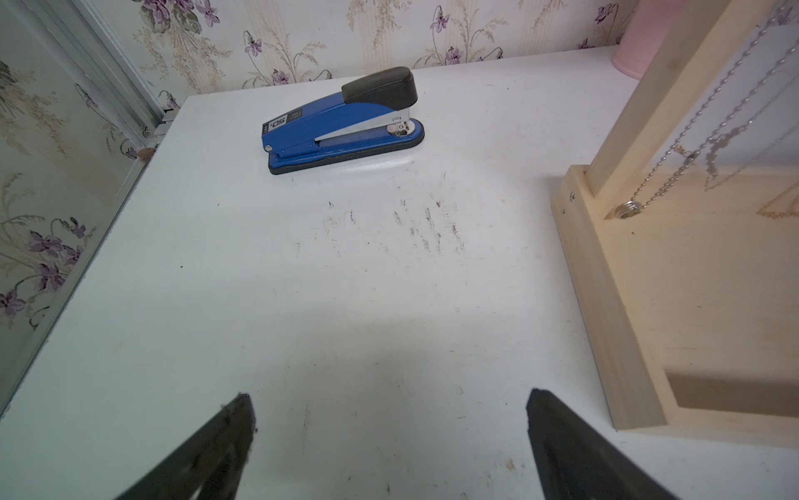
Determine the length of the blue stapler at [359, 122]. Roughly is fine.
about 0.14 m
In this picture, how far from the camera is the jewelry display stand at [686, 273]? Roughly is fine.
about 0.18 m
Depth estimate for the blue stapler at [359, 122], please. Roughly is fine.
about 0.26 m
